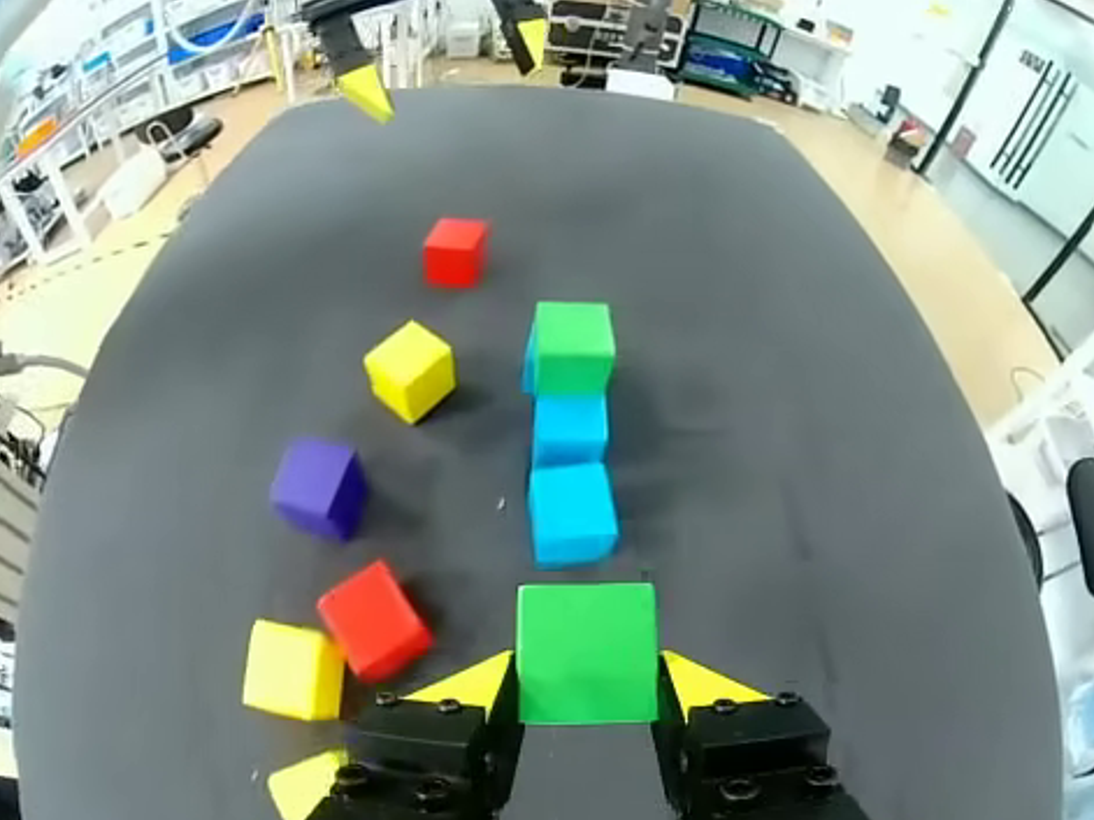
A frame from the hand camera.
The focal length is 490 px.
Could you tell me the width of the green cube @ (586,637)? A rough figure will do. Answer: That'd be about 3 cm.
quick check: the green cube @ (586,637) or the purple cube @ (319,491) closer to cam? Answer: The green cube is the nearer one.
What's the 3D distance the red plastic cube @ (370,619) to the yellow cube @ (412,368)? A rough figure will do. Answer: The distance is about 11 cm.
